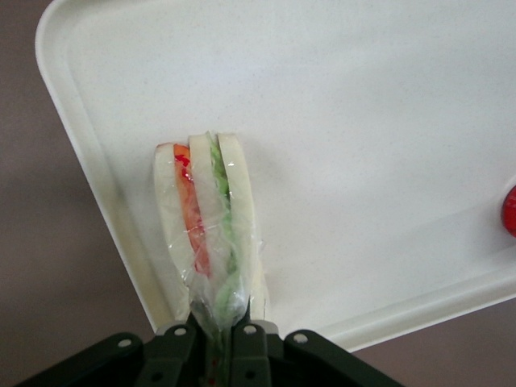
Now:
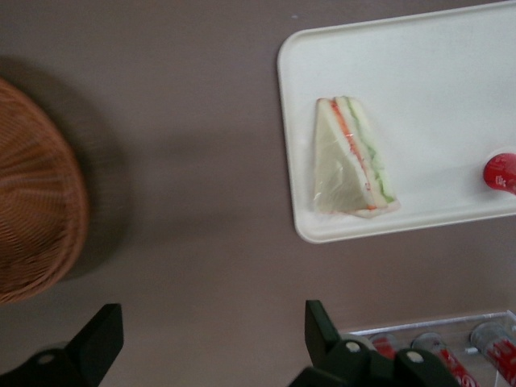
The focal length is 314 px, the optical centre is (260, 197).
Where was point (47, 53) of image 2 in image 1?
out of view
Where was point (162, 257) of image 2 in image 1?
out of view
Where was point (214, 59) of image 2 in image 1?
out of view
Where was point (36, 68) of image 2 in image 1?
out of view
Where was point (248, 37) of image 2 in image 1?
out of view
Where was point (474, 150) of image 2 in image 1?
[479, 179]
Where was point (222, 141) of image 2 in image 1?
out of view
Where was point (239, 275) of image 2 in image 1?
out of view
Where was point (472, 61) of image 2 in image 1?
[444, 16]
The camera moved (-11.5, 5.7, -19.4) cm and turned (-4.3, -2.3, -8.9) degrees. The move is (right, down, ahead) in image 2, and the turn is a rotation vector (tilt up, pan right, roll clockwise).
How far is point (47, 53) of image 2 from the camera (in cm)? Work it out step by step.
In image 1: out of view, so can't triangulate
Estimated depth ~ 35.3 cm
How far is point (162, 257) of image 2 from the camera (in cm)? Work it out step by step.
In image 1: out of view, so can't triangulate
Estimated depth ~ 44.2 cm
